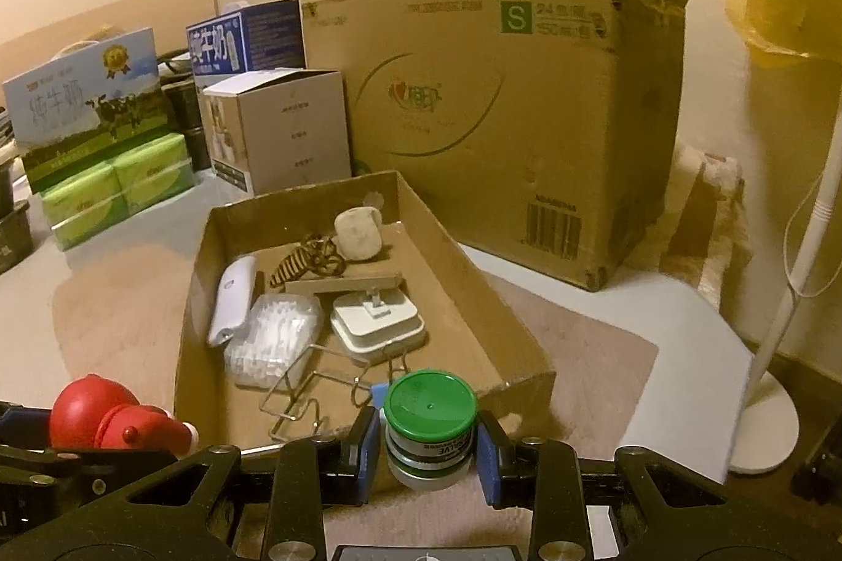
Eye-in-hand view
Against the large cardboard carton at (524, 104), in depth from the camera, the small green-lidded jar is closer.
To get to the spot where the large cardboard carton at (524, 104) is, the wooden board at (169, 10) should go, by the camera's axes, 46 inches right, 42 inches down and 41 inches back.
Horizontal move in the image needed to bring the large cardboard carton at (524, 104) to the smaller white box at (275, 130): left.
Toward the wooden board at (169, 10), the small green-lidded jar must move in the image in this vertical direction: up.
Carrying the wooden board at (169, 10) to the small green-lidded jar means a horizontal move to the right in the frame.
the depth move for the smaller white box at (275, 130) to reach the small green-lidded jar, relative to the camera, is closer
